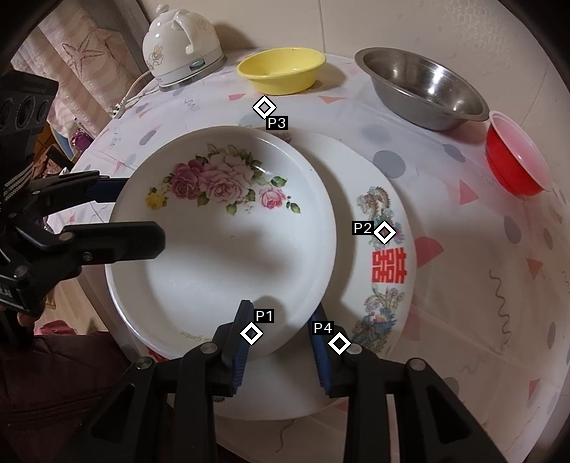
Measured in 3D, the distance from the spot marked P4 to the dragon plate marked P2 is 7.3 cm.
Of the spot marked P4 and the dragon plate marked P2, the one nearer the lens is the spot marked P4.
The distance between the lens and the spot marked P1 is 10.3 cm.
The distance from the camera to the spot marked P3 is 22.6 cm.
